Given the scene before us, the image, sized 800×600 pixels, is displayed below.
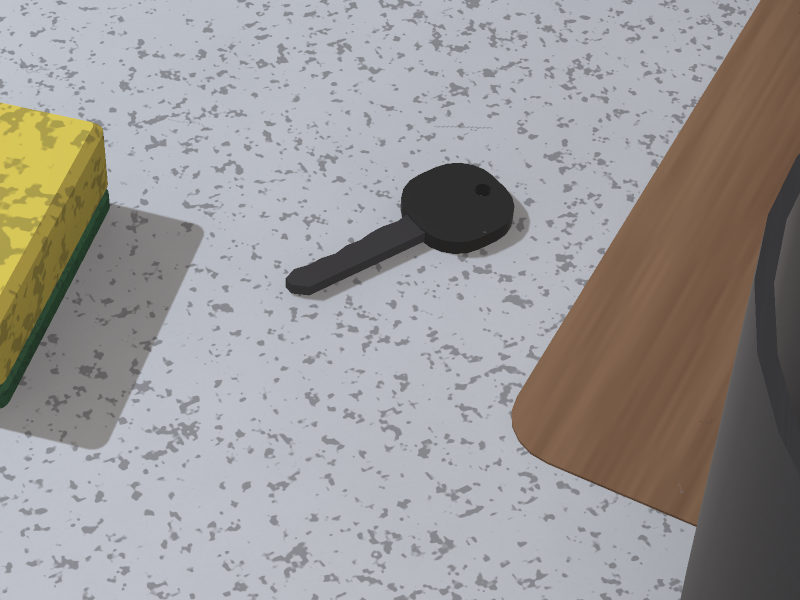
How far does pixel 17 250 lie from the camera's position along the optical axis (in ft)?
1.260

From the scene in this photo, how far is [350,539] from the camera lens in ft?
1.220

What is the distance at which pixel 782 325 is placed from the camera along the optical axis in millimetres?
343

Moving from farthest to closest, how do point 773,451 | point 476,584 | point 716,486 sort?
1. point 476,584
2. point 716,486
3. point 773,451

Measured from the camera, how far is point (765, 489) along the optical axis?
28.0 centimetres

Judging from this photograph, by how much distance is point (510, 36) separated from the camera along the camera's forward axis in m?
0.477

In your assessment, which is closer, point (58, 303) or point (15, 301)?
point (15, 301)

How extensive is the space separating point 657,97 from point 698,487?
0.386ft

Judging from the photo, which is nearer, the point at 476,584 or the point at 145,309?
the point at 476,584

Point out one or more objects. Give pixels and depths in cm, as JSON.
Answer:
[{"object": "key", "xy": [429, 217], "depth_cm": 42.7}]

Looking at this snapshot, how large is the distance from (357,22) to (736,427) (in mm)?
210

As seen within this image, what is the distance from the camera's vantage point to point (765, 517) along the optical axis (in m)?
0.282

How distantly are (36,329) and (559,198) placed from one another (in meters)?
0.122

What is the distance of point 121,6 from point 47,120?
7.5cm

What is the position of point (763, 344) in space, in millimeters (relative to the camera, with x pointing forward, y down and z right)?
(282, 7, 53)

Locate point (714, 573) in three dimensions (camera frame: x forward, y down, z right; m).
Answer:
(0.315, 0.045, 0.052)

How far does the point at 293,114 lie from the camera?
1.487ft

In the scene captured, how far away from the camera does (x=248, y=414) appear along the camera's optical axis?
391 millimetres
